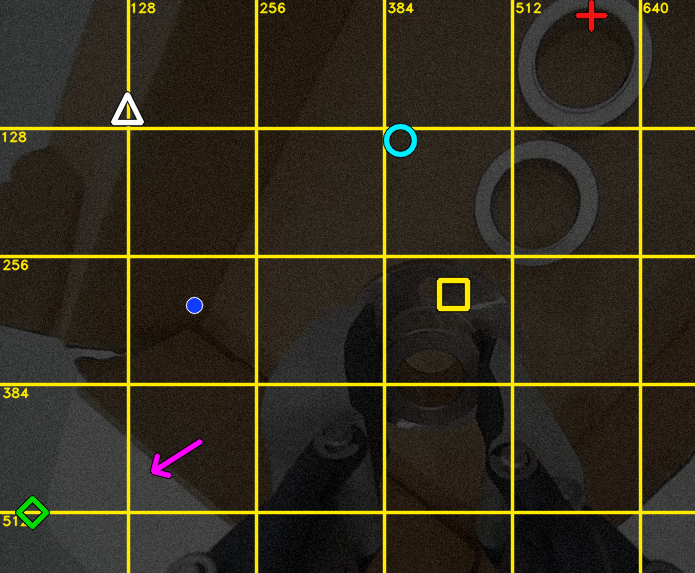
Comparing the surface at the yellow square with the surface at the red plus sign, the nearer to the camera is the surface at the yellow square.
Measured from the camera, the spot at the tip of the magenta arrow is 0.309 meters away.
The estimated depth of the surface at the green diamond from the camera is 1.610 meters.
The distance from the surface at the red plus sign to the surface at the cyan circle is 0.089 meters.
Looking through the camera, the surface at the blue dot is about 0.264 meters away.
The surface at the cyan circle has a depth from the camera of 0.210 meters.
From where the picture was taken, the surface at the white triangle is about 0.220 meters away.
